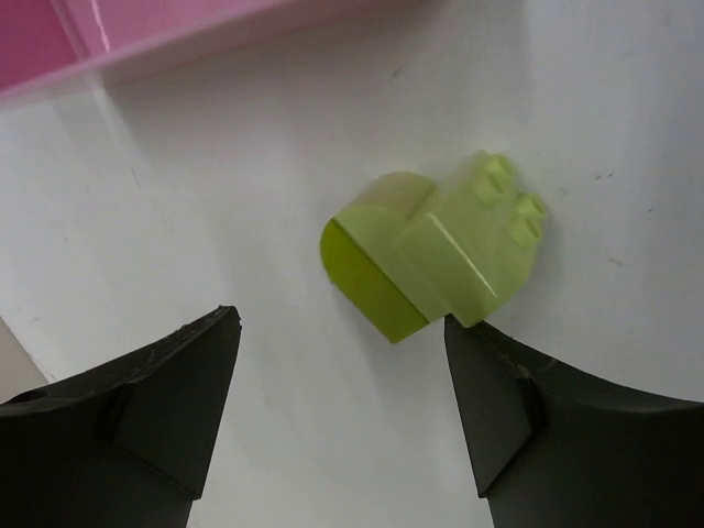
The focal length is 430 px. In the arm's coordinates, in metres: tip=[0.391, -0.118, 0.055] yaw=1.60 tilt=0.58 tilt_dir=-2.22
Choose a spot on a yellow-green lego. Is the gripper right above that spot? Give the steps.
Yellow-green lego: at (419, 250)
Spot straight below the gripper: (380, 268)
Error right in the image ≈ 0.030 m
Error up in the image ≈ 0.037 m
Image right, in the arm's axes = (cos(yaw), sin(yaw)) = (cos(1.60), sin(1.60)) = (-0.029, 1.000)
Image up, in the arm's axes = (-sin(yaw), cos(yaw)) = (-1.000, -0.029)
Move = error right * image right + error up * image up = 0.030 * (-0.029, 1.000) + 0.037 * (-1.000, -0.029) = (-0.038, 0.029) m
New position = tip + move = (0.391, -0.118) + (-0.038, 0.029) = (0.353, -0.089) m
Length of the move = sqrt((-0.038)^2 + 0.029^2) = 0.048 m
Lined up (within 0.02 m)? 0.048 >= 0.02, so no
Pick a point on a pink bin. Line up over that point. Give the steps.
Pink bin: at (52, 39)
Spot straight below the gripper: (380, 268)
Error right in the image ≈ -0.136 m
Error up in the image ≈ 0.084 m
Image right, in the arm's axes = (cos(yaw), sin(yaw)) = (cos(1.60), sin(1.60)) = (-0.029, 1.000)
Image up, in the arm's axes = (-sin(yaw), cos(yaw)) = (-1.000, -0.029)
Move = error right * image right + error up * image up = -0.136 * (-0.029, 1.000) + 0.084 * (-1.000, -0.029) = (-0.080, -0.138) m
New position = tip + move = (0.391, -0.118) + (-0.080, -0.138) = (0.311, -0.256) m
Length of the move = sqrt((-0.080)^2 + (-0.138)^2) = 0.160 m
Lined up already (within 0.02 m)? 0.160 >= 0.02, so no
